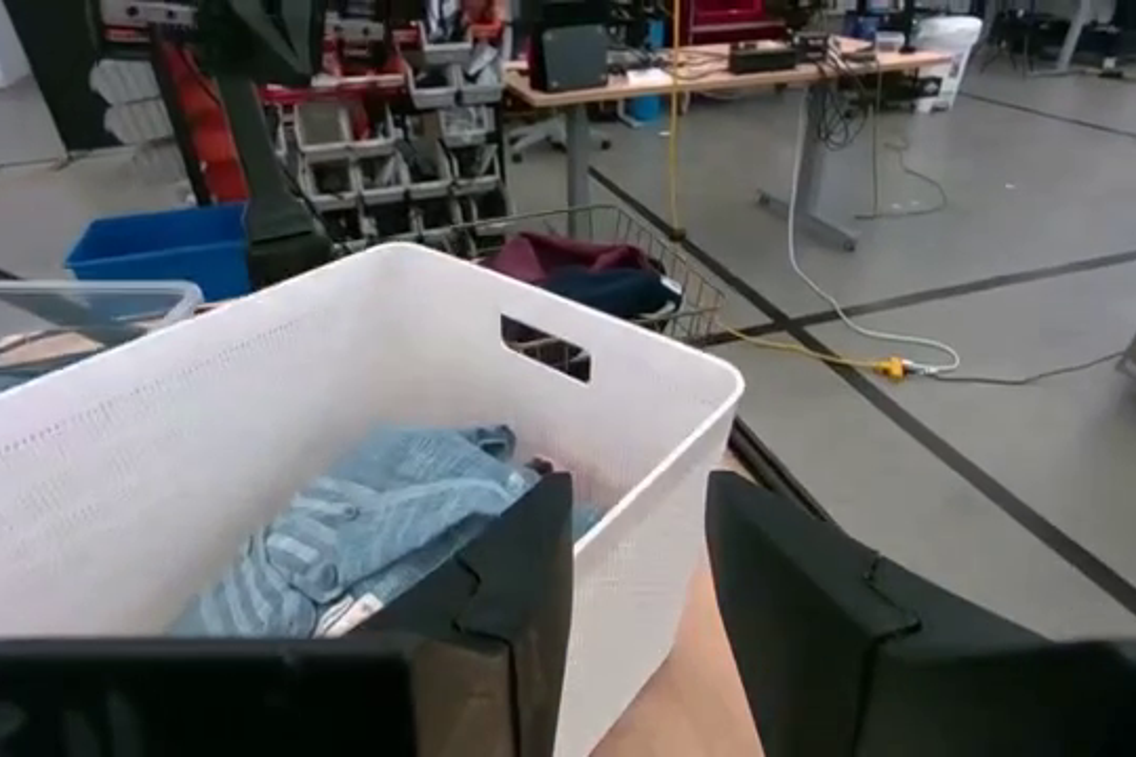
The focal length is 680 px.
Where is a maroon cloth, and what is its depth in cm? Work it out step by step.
Pixel: (533, 255)
Opposite edges: (491, 258), (644, 258)
Apparent size = 644 - 491 = 153 px
Actual size ~ 16.2 cm
Depth = focal length * actual size / apparent size = 680 * 16.2 / 153 = 72.0 cm
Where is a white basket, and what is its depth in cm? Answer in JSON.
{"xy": [89, 486], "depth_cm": 38.3}
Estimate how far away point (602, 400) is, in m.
0.436
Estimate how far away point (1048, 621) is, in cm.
150.8
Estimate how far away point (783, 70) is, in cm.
268.2
